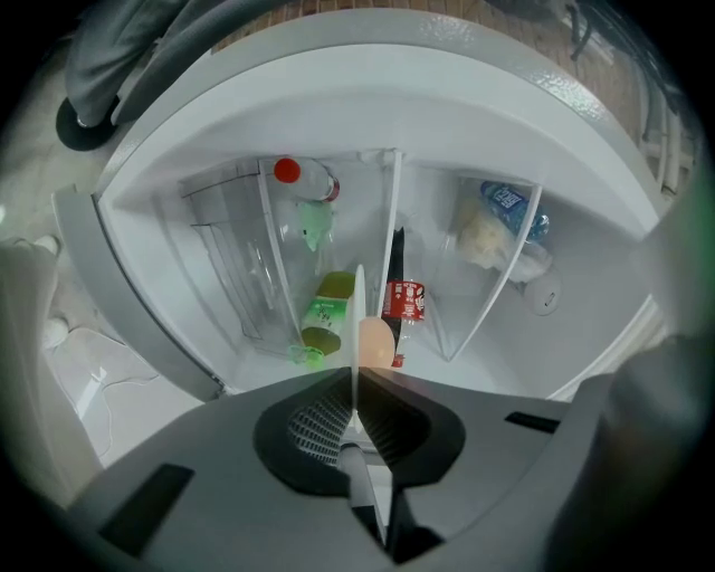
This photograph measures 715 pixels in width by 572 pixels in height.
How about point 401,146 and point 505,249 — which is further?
point 505,249

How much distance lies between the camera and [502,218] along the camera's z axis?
9.50 inches

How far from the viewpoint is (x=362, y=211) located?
1.490 ft

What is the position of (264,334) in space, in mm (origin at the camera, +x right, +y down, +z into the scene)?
(-223, 116, 372)

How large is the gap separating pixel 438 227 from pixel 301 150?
1.358 feet

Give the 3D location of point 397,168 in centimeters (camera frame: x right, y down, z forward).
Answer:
(4.6, -13.3, 16.3)

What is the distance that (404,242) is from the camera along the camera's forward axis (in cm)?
37.2

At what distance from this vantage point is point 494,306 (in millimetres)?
464

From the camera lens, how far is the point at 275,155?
170 mm

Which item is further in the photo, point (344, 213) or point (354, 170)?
point (344, 213)

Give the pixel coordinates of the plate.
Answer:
[360,318]

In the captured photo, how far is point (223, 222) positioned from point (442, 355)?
533 millimetres

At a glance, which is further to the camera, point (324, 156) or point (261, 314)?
point (261, 314)

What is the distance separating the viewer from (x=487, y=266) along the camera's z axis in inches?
12.80

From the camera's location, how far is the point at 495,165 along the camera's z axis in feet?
0.46

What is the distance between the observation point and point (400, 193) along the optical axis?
16.23 inches

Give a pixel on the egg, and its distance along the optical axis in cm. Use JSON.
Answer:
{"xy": [377, 343], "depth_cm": 13.9}

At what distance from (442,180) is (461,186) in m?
0.05

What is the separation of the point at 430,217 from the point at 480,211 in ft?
0.50
